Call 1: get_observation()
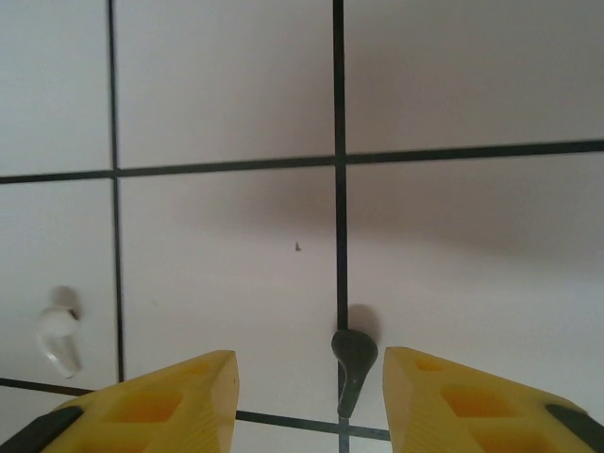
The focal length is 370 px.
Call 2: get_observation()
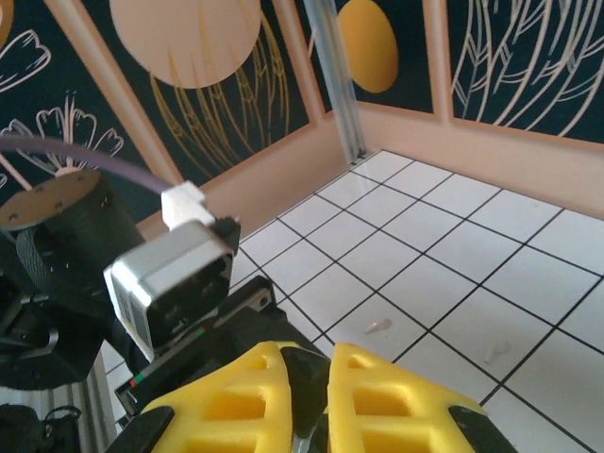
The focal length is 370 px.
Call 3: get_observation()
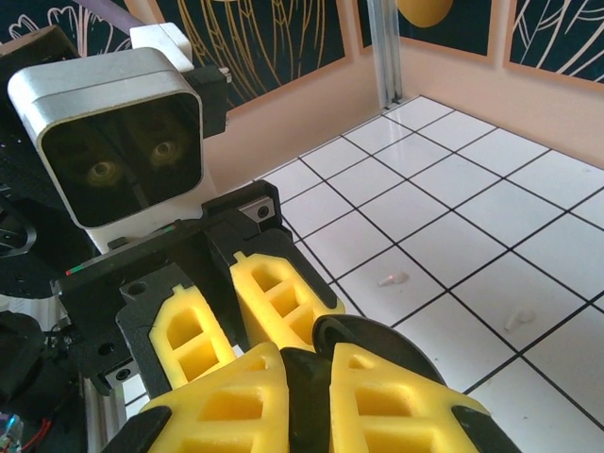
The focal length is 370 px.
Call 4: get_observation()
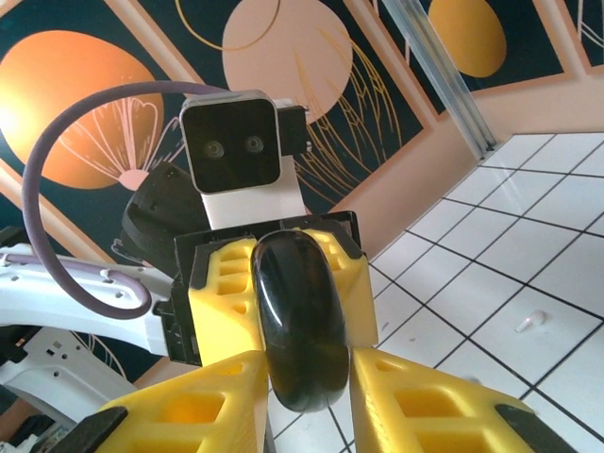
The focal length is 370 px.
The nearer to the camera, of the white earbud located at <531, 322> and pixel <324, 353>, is pixel <324, 353>.
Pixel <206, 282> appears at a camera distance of 13 centimeters.
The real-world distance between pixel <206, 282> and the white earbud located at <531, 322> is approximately 42 centimeters.
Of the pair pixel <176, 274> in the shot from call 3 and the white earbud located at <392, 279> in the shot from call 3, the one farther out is the white earbud located at <392, 279> in the shot from call 3.
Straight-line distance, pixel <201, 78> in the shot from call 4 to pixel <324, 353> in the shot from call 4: 70 centimeters.
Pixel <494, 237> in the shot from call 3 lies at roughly 48 centimeters from the camera.
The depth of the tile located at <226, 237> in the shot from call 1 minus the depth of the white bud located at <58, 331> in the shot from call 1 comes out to -2 centimeters.
